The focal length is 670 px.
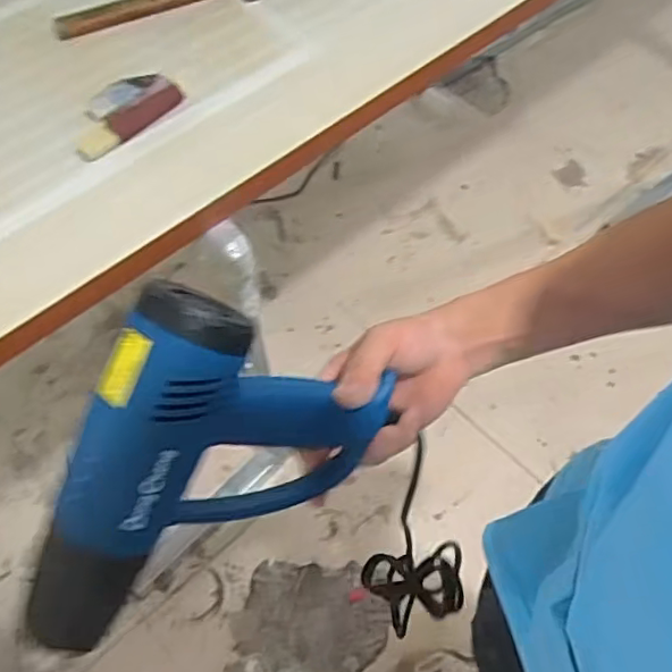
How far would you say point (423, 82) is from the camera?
91.1 cm

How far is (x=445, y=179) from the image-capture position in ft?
5.977

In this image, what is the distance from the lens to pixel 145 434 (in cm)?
35.1

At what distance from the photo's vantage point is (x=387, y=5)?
0.956m

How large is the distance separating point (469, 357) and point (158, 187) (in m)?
0.480

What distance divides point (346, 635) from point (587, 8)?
1.847 metres

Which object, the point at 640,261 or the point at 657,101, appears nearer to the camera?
the point at 640,261

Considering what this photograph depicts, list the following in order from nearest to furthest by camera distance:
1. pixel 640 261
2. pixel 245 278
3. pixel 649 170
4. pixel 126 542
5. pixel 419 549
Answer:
pixel 126 542 → pixel 640 261 → pixel 245 278 → pixel 419 549 → pixel 649 170

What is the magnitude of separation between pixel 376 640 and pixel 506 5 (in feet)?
3.779

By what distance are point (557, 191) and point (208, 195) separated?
4.163 ft

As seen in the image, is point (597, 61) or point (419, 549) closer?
point (419, 549)

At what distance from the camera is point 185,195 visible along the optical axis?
819mm

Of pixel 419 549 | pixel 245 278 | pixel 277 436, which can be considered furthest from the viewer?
pixel 419 549

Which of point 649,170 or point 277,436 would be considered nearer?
point 277,436

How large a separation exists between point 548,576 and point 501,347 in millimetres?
166

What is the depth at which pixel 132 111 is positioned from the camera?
0.794 meters

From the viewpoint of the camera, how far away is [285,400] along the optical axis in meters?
0.412

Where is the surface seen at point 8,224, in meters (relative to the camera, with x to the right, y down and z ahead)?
(-0.367, -0.125, 0.739)

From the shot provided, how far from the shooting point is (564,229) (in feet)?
5.792

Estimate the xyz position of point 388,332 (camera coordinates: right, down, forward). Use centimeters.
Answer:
(3.7, -0.3, 46.8)

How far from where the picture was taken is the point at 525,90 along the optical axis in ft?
6.518

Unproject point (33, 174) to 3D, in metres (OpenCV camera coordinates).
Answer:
(-0.352, -0.188, 0.767)

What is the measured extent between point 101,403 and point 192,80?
1.965 ft
